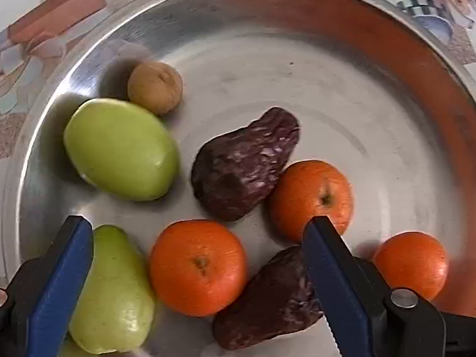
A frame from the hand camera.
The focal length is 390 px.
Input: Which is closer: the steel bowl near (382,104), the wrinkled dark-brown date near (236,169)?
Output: The wrinkled dark-brown date.
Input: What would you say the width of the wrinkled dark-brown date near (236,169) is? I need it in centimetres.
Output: Roughly 2.8 cm.
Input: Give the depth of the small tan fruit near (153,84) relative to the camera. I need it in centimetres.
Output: Roughly 16.8 cm.
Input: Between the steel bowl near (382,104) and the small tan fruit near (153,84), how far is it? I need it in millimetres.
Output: Roughly 116 mm.
